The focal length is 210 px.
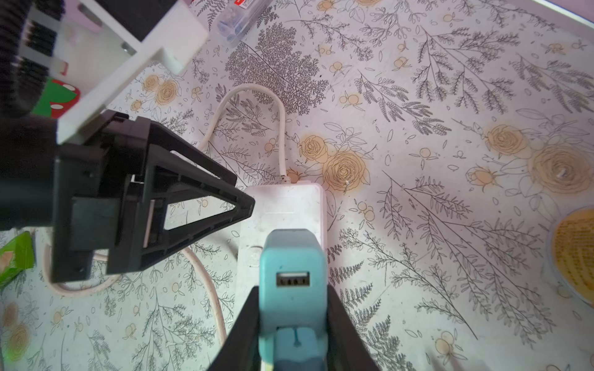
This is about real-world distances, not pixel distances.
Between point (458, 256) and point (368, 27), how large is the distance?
246 millimetres

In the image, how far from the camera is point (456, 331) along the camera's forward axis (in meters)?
0.161

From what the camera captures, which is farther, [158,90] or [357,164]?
[158,90]

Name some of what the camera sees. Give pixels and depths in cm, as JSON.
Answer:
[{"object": "teal plug", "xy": [292, 257], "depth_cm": 7.7}]

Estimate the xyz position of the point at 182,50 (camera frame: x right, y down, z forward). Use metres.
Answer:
(-0.058, -0.064, 0.108)

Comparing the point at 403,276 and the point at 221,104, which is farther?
the point at 221,104

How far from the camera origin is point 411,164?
19.9 centimetres

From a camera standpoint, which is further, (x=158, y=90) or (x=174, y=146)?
(x=158, y=90)

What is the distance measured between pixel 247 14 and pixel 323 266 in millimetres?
325

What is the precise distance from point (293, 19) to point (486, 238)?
12.35 inches

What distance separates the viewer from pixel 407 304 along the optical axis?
0.173 meters

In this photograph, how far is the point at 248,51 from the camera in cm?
28.7

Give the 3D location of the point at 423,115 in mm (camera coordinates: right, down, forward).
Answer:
(130, -61, 208)

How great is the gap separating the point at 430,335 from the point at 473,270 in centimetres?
5.9

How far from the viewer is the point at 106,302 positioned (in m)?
0.246

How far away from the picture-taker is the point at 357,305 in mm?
182

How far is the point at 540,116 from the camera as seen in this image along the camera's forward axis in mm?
182

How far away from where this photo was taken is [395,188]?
0.197 meters
